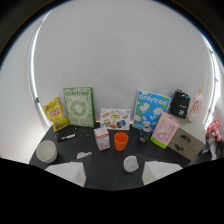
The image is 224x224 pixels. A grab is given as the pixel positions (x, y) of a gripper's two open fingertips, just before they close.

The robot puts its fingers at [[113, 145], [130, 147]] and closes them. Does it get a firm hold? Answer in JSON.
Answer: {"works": false, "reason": "slips"}

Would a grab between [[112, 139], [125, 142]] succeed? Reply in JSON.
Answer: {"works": false, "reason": "finger_hits_object"}

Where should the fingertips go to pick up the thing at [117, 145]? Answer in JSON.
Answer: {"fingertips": [[112, 142], [128, 145]]}

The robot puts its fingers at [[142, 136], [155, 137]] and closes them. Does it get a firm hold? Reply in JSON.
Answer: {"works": false, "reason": "slips"}

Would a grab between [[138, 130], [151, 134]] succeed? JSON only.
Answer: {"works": true}

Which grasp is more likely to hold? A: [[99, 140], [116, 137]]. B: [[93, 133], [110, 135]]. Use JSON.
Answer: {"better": "B", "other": "finger_hits_object"}

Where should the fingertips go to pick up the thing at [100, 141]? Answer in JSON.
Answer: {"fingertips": [[93, 136], [110, 134]]}

